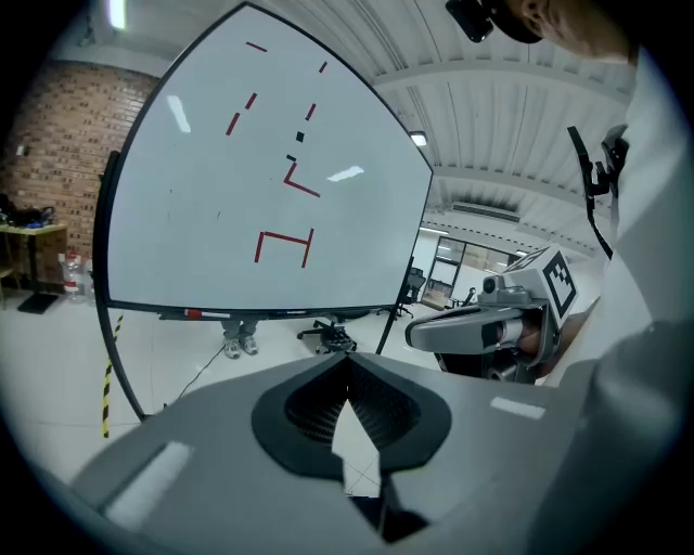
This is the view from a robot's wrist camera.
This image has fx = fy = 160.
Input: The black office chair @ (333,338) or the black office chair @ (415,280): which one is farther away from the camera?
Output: the black office chair @ (415,280)
